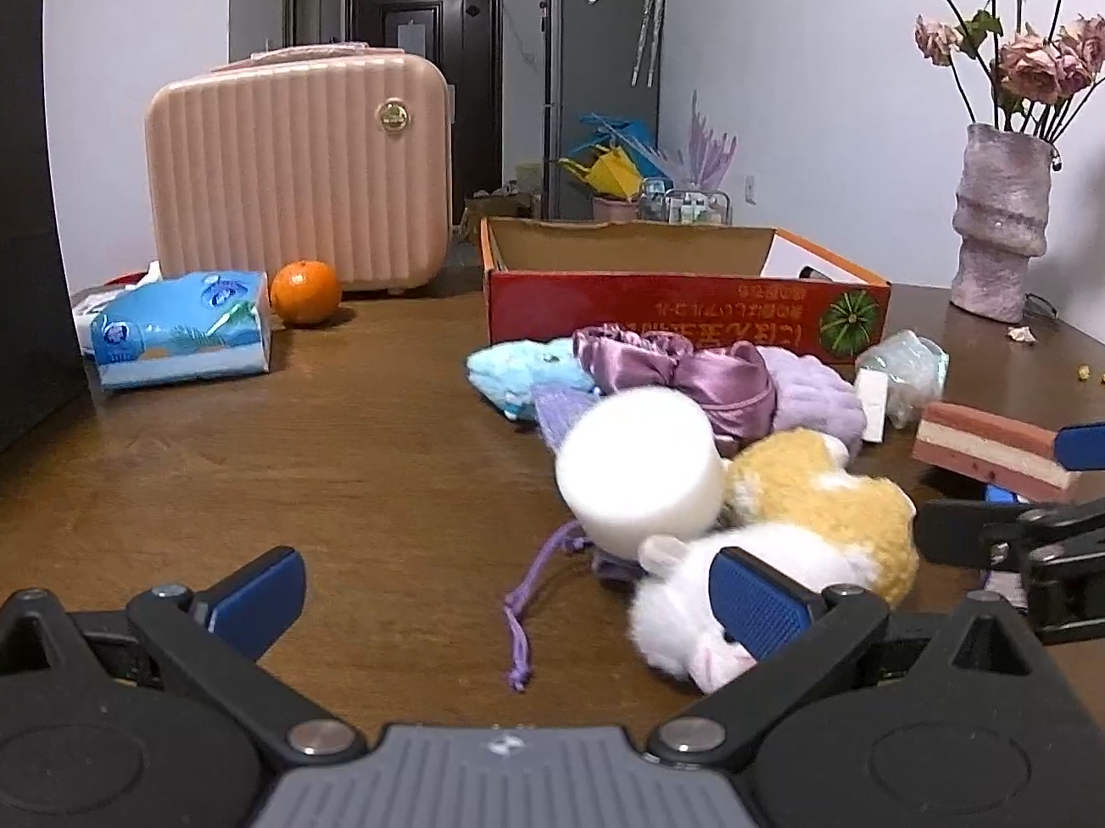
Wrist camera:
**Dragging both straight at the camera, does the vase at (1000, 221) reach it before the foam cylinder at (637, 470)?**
no

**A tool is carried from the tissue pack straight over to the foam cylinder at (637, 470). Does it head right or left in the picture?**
right

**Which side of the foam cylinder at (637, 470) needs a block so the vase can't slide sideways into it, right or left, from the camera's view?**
right

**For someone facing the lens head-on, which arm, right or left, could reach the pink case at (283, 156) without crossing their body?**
right

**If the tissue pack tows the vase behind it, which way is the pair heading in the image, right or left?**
left

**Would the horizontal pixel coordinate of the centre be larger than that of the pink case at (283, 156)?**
yes

